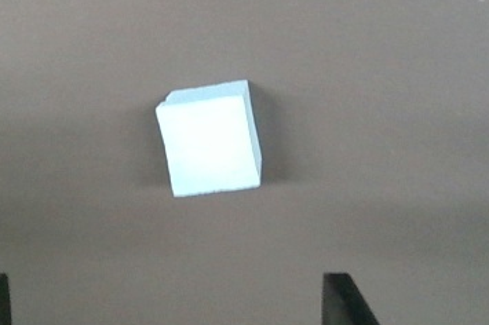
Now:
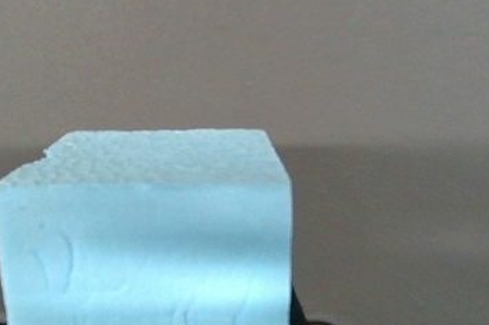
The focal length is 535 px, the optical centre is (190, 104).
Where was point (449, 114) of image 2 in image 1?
[413, 36]
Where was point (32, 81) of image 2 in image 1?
[150, 19]
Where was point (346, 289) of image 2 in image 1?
[347, 147]
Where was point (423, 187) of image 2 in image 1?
[396, 82]
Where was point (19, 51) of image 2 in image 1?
[143, 0]
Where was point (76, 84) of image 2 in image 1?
[178, 20]
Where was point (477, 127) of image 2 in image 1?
[430, 43]
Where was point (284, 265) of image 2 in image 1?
moved
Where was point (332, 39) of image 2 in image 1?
out of view
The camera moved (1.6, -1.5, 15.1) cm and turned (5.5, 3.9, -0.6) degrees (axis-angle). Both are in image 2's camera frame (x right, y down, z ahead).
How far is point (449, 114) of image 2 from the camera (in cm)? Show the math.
In image 1: (413, 36)
Lens distortion: small
With the camera's turn undone = (413, 36) rotated by (-5.5, -3.9, 0.6) degrees = (370, 91)
Parallax in x = 370 - 449 = -79 px
Pixels from centre = 370 - 190 = 180 px
Depth = (focal length * move right - pixels from centre * move ahead) / parallax = (535 * 1.6 - 180 * 15.1) / (-79) = (856 - 2718) / (-79) = -1862 / (-79) = 23.6 cm
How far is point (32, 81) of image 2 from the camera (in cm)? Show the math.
In image 1: (150, 19)
Lens distortion: small
With the camera's turn undone = (150, 19) rotated by (-5.5, -3.9, 0.6) degrees = (114, 70)
Parallax in x = 114 - 32 = 82 px
Pixels from centre = 114 - 190 = -76 px
Depth = (focal length * move right - pixels from centre * move ahead) / parallax = (535 * 1.6 - (-76) * 15.1) / 82 = (856 - (-1147.6)) / 82 = 2003.6 / 82 = 24.4 cm
